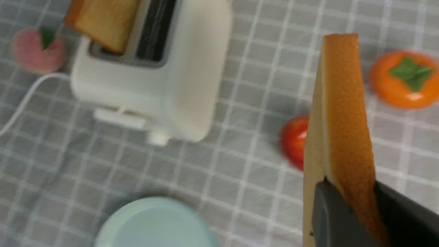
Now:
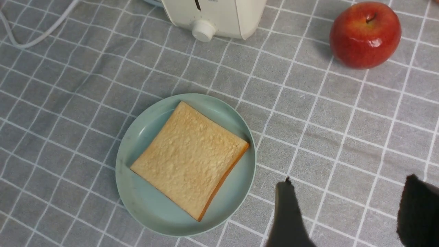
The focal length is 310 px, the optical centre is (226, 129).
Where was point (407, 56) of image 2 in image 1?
hidden
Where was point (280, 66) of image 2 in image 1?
[238, 162]
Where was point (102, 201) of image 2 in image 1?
out of view
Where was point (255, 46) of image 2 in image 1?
[212, 143]
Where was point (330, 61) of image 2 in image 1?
[286, 158]
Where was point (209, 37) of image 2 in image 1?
[163, 144]
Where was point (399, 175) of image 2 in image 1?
out of view
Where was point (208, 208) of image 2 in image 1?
out of view
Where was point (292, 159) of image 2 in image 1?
out of view
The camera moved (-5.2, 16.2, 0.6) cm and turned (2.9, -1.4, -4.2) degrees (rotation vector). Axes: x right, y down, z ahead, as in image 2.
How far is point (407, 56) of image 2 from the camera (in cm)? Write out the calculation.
In image 1: hidden, so can't triangulate
Depth by eye ≈ 41.7 cm
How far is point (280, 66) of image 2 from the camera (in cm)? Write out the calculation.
In image 1: (238, 162)
Lens distortion: small
Without the rotation = (238, 162) rotated by (-2.9, 1.4, 4.2) degrees = (243, 179)
Disparity in y = 179 - 66 = 113 px
Pixels from centre = 179 - 129 = 50 px
Depth = (focal length × move down - pixels from centre × move ahead) / disparity = (310 × 16.2 - 50 × 0.6) / 113 = (5022 - 30) / 113 = 4992 / 113 = 44.2 cm
